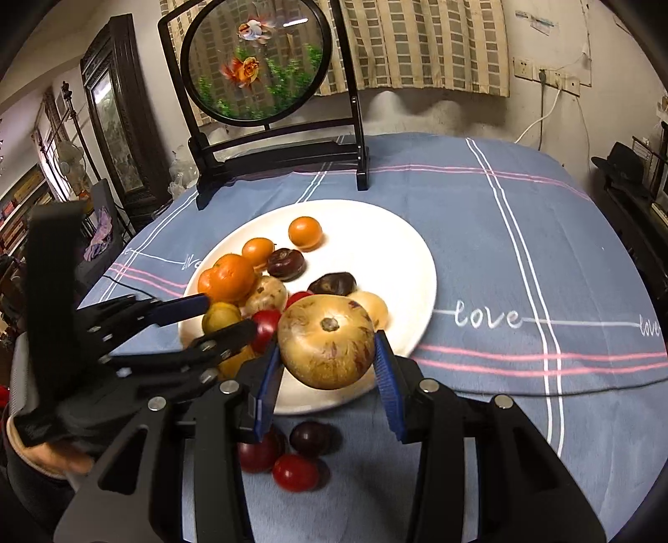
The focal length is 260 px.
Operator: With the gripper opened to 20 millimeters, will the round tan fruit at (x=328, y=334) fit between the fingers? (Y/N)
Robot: N
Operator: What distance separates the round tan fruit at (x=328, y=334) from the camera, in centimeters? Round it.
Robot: 11 centimeters
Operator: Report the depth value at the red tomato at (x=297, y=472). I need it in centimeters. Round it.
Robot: 12 centimeters
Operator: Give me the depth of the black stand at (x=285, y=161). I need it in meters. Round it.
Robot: 0.46 meters
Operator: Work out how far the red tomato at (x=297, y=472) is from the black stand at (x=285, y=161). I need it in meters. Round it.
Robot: 0.49 meters
